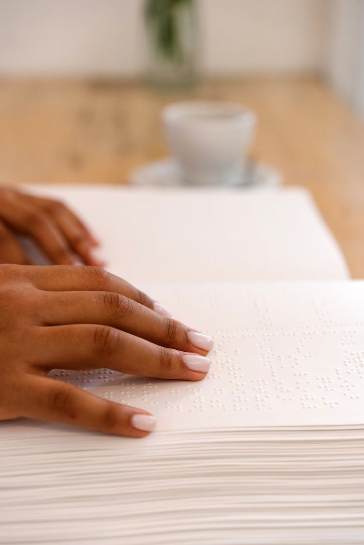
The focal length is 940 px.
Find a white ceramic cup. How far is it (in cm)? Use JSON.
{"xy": [209, 140], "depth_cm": 87.4}
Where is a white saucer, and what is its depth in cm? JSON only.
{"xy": [174, 178], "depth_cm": 92.5}
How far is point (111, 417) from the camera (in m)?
0.474
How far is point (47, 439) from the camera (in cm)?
47.9
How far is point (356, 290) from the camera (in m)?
0.564
